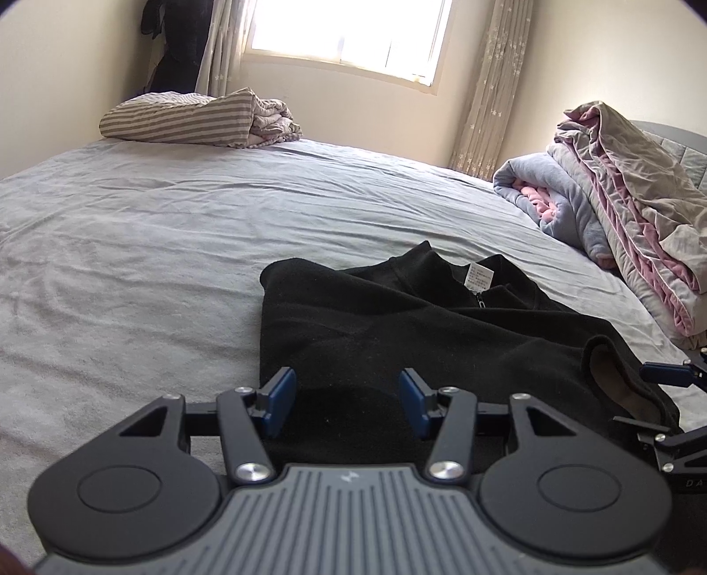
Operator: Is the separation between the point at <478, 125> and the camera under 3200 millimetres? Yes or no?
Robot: Yes
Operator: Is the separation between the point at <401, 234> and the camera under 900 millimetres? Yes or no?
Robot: Yes
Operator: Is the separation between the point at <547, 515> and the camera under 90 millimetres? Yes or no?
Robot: Yes
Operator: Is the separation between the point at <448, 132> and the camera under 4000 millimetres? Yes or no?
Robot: Yes
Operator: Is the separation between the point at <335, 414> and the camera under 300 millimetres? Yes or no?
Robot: Yes
